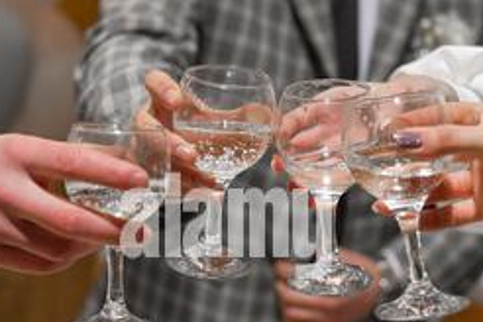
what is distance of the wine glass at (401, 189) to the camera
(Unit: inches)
From the lens, the wine glass at (401, 189) is about 55.0 in away.

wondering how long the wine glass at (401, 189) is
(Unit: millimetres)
Judging from the image, the wine glass at (401, 189) is about 157 mm long.

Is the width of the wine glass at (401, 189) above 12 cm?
No

